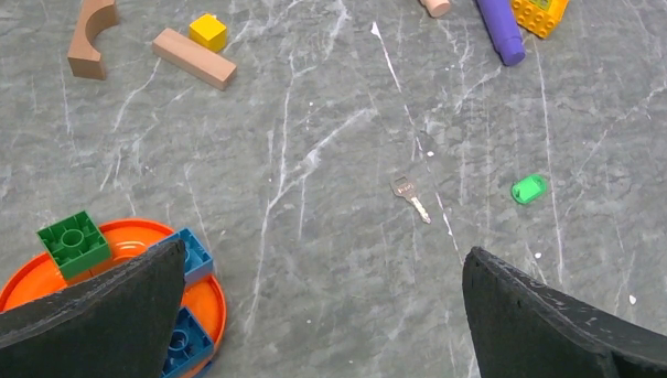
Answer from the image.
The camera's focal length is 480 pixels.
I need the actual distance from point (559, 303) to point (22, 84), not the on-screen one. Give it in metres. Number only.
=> 0.446
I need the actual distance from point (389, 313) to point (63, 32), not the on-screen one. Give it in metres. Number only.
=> 0.382
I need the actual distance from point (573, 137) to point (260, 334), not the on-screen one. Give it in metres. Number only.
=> 0.414
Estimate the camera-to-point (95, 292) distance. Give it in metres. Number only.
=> 0.102
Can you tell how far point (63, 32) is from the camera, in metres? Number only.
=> 0.434
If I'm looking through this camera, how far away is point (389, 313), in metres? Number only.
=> 0.389
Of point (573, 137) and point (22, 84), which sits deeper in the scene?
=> point (573, 137)
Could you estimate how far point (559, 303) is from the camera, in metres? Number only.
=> 0.096
